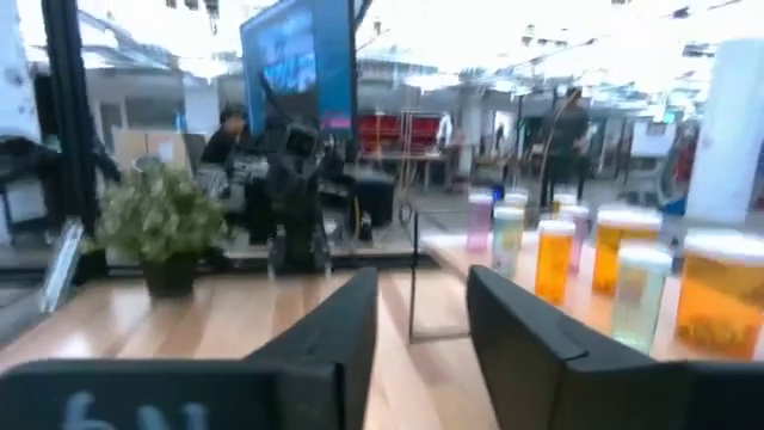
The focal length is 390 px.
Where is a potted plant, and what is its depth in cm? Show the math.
Pixel: (162, 220)
Edges: (115, 185), (198, 261)
Size in the image = sqrt((198 - 115)^2 + (261 - 185)^2) = 113 px
Actual size: about 16.5 cm
Depth = focal length * actual size / size in the image = 390 * 16.5 / 113 = 56.9 cm
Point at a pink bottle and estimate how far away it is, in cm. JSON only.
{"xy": [481, 201], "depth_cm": 43.3}
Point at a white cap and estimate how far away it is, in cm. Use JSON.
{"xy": [558, 227], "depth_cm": 29.6}
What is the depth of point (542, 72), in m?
4.990
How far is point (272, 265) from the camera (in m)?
0.738
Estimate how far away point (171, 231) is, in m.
0.546
